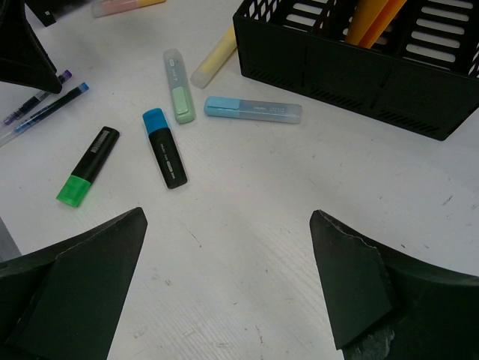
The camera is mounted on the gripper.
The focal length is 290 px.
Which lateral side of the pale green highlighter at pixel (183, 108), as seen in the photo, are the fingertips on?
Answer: Right
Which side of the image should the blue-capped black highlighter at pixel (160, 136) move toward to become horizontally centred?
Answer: Right
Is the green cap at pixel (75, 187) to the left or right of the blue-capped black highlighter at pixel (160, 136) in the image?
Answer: Left
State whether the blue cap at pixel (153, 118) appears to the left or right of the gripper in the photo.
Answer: Left
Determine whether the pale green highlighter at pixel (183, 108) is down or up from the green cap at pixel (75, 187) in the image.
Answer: Up
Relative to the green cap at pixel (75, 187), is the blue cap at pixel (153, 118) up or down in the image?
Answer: Up
